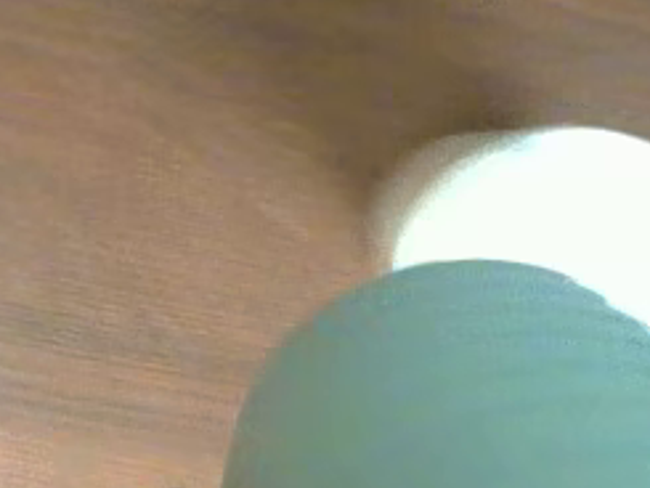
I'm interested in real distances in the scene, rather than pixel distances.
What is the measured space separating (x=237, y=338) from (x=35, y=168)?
81mm

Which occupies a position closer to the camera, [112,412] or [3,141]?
[3,141]

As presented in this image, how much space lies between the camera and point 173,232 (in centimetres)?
26.0

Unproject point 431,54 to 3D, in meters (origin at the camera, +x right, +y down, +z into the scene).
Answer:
(0.030, -0.056, 0.259)

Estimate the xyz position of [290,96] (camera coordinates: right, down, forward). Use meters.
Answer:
(-0.011, -0.044, 0.256)

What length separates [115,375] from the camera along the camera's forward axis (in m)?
0.268

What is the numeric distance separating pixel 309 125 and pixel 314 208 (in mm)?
25

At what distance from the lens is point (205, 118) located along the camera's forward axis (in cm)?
25.4

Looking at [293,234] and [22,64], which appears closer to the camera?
[22,64]

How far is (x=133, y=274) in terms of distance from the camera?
0.261m

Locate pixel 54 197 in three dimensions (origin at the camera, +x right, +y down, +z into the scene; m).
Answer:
(-0.082, -0.014, 0.252)

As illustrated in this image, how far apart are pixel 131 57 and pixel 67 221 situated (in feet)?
0.174

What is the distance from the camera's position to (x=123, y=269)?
0.261 m

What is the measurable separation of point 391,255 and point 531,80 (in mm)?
67

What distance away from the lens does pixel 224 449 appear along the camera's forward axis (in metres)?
0.279

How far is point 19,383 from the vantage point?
0.867 ft

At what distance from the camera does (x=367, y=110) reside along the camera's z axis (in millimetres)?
260

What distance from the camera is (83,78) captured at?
0.806ft

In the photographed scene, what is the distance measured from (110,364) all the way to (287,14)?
0.120 meters

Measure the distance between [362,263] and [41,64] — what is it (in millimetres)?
114
